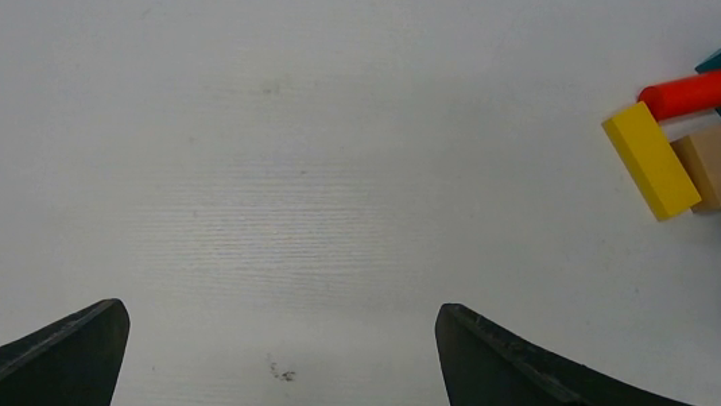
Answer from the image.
Query: Turn the image a quarter turn counterclockwise. Which of the red cylinder seen at (x=712, y=89) or the small tan block seen at (x=705, y=153) would then be further left?
Result: the red cylinder
Query: Which is nearer to bumping into the bottom border of the picture: the red cylinder seen at (x=712, y=89) or the small tan block seen at (x=705, y=153)?
Result: the small tan block
Query: If the gripper must avoid moving toward the small tan block seen at (x=705, y=153), should it shift right or left in the camera image?
Result: left
